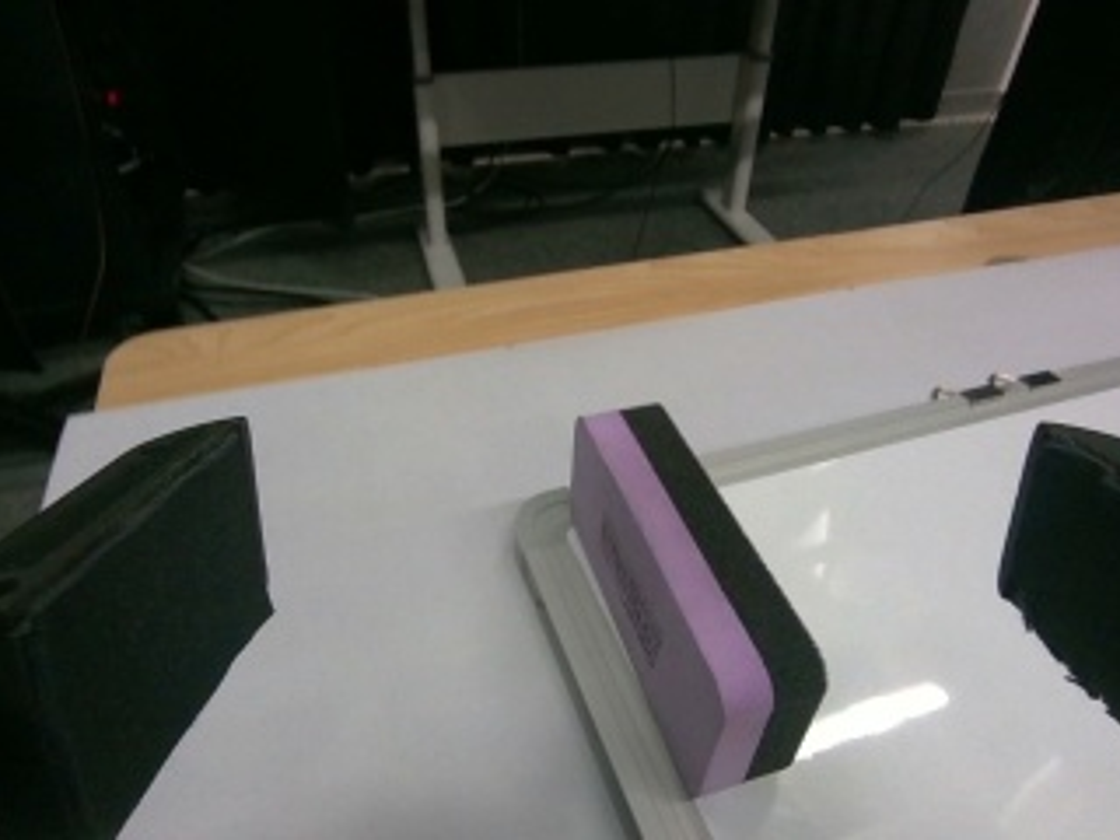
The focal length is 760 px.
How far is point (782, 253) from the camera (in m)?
0.497
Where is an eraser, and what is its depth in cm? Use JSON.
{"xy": [726, 659], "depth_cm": 17.4}
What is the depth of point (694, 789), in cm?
19.5
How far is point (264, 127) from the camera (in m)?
1.674
